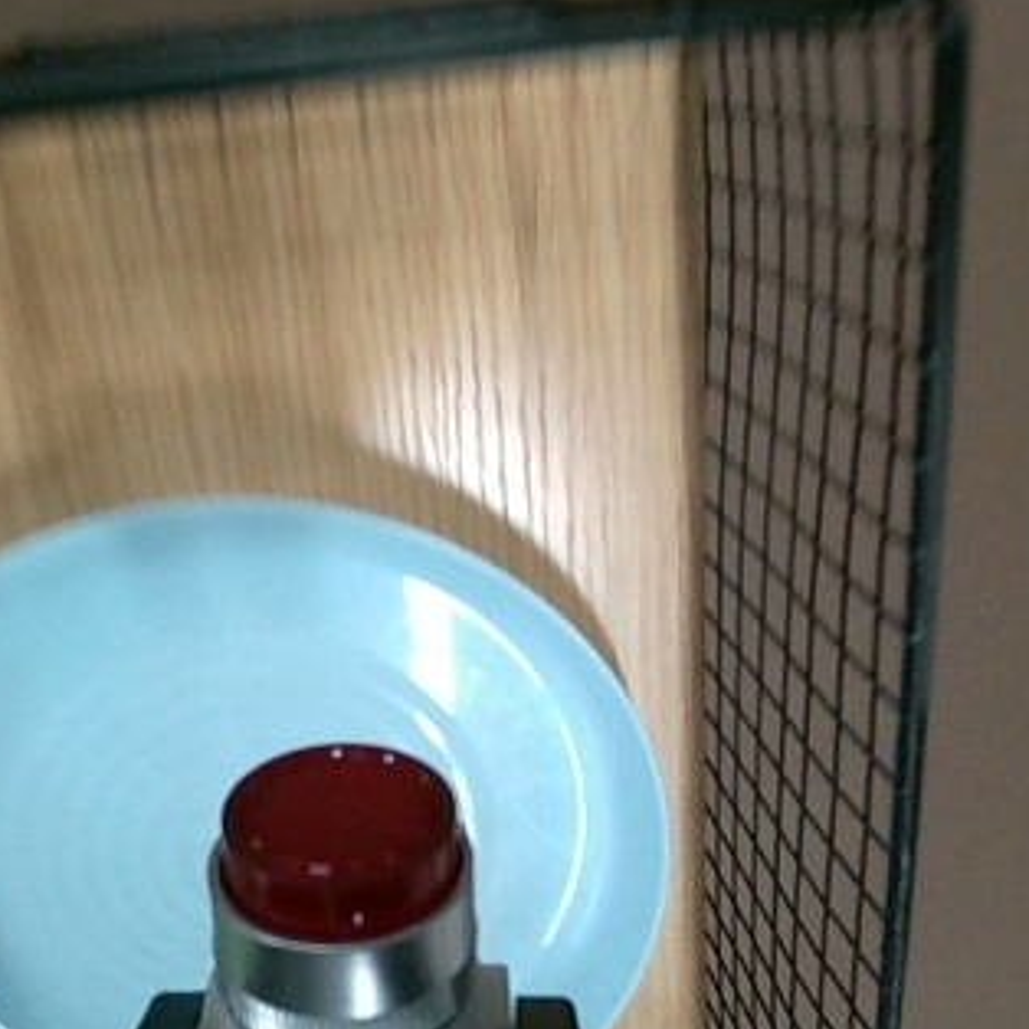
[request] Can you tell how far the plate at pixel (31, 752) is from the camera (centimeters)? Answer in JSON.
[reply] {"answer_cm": 27.3}
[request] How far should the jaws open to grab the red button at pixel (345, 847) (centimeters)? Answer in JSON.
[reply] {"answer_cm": 2.3}
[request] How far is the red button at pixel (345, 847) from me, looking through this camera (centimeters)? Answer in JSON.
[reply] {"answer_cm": 11.9}
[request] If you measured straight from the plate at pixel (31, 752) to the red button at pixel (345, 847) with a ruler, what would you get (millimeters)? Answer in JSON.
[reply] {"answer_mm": 173}
